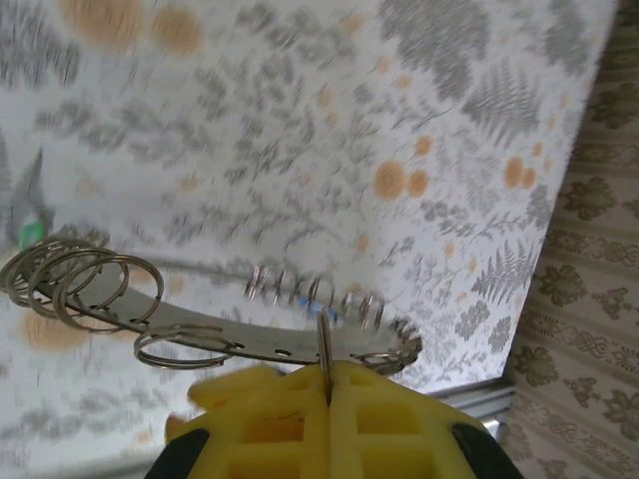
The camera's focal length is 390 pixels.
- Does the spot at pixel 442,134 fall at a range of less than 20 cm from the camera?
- No
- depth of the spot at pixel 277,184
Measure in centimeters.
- Somewhere near 31.4 cm.
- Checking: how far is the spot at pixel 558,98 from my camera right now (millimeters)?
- About 515 mm from the camera.
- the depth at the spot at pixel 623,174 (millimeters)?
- That's 560 mm.
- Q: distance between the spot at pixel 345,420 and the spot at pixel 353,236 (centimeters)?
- About 31.1 cm.
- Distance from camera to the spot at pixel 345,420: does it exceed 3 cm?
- Yes
